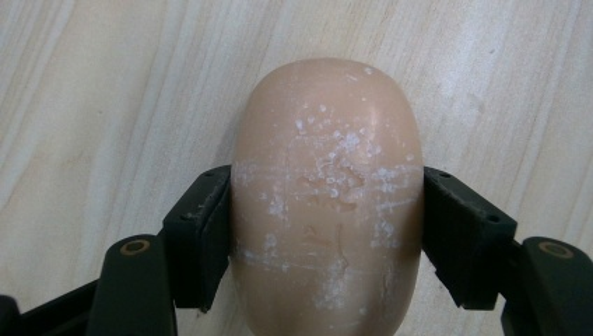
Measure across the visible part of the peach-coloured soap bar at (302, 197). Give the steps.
Real size ~ 5.1 cm
Edges: (232, 197), (421, 197)
Size in pixels = 421 - 232 = 189 px
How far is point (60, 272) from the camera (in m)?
0.11
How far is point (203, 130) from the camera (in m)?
0.11
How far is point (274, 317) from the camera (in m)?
0.07
